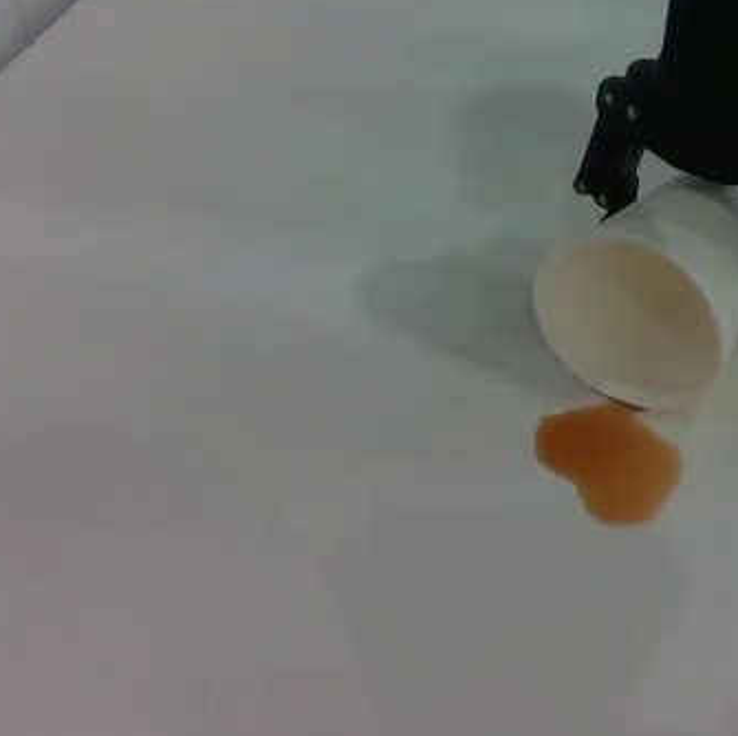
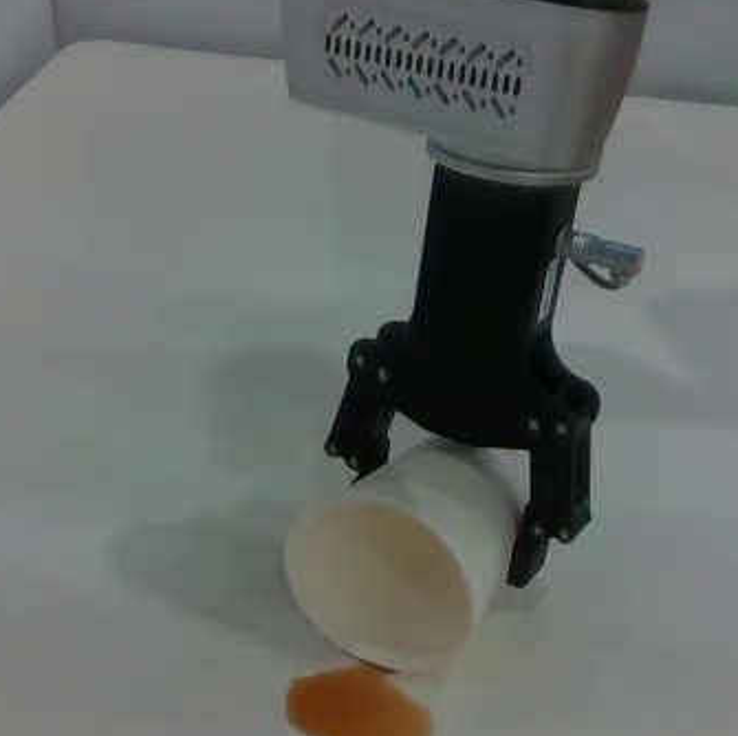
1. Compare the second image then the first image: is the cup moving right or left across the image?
right
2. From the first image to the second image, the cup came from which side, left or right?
right
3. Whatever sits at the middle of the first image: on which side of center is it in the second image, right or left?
left
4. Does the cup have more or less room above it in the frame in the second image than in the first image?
more
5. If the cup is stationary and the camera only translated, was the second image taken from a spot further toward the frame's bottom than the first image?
no
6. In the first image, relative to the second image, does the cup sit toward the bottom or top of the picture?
top
